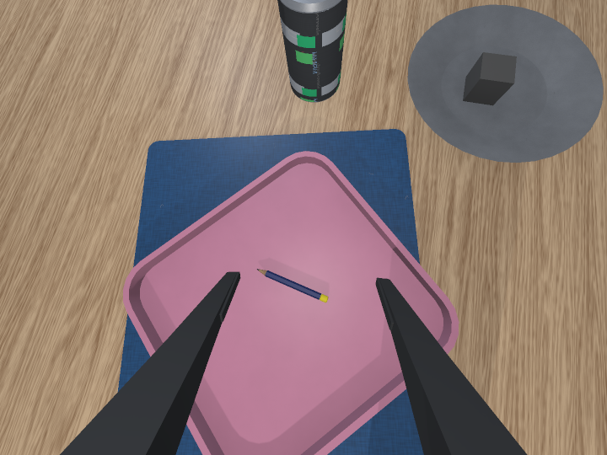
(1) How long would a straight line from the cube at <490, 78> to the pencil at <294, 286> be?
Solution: 31.5cm
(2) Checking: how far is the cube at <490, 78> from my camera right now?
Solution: 28.4cm
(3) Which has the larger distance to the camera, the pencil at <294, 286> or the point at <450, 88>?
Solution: the point at <450, 88>
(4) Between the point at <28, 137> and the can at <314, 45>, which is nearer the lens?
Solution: the can at <314, 45>
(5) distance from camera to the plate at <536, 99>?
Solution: 31.4cm
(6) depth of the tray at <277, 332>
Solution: 27.6cm
